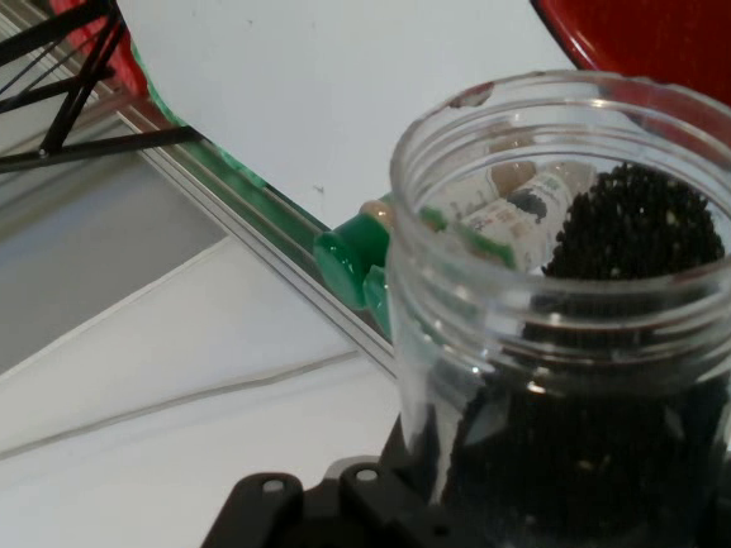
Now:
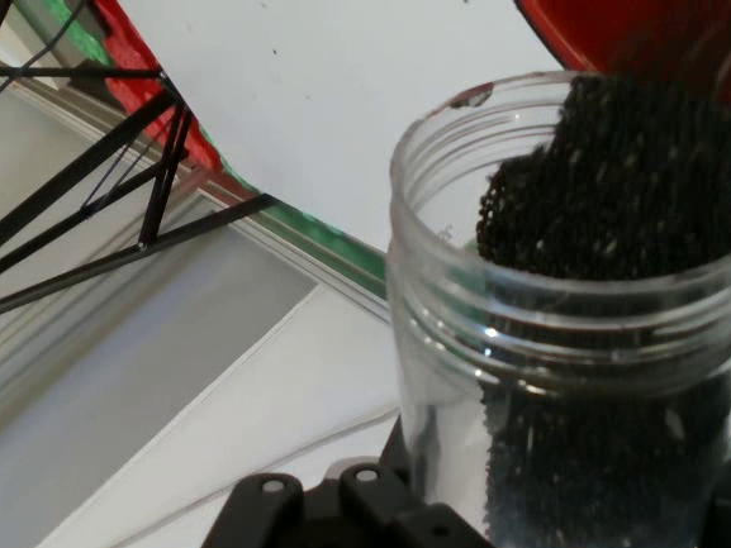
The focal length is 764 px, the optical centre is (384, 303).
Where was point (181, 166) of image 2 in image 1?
[103, 85]
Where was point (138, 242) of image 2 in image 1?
[39, 150]
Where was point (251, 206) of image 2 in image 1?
[169, 137]
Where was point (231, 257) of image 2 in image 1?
[140, 191]
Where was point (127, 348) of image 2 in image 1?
[8, 265]
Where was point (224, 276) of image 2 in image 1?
[129, 209]
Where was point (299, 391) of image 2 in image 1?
[187, 340]
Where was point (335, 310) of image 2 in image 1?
[240, 264]
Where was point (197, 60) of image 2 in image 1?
out of view
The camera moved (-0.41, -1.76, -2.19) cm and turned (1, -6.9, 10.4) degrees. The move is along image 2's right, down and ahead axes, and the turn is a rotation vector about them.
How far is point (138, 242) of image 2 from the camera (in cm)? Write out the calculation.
Match in image 1: (39, 150)
Lens distortion: small
With the camera's turn undone = (39, 150) rotated by (-1, 6.9, -10.4) degrees = (126, 224)
Shift in y = 224 - 242 = -18 px
Pixels from centre = 224 - 303 = -79 px
Depth = (focal length * move down - pixels from centre * move ahead) / shift = (764 * (-1.76) - (-79) * (-2.19)) / (-18) = (-1344.64 - 173.01) / (-18) = -1517.65 / (-18) = 84.3 cm
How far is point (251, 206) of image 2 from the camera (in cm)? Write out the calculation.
Match in image 1: (169, 137)
Lens distortion: small
With the camera's turn undone = (169, 137) rotated by (-1, 6.9, -10.4) degrees = (241, 187)
Shift in y = 187 - 206 = -19 px
Pixels from centre = 187 - 303 = -116 px
Depth = (focal length * move down - pixels from centre * move ahead) / shift = (764 * (-1.76) - (-116) * (-2.19)) / (-19) = (-1344.64 - 254.04) / (-19) = -1598.68 / (-19) = 84.1 cm
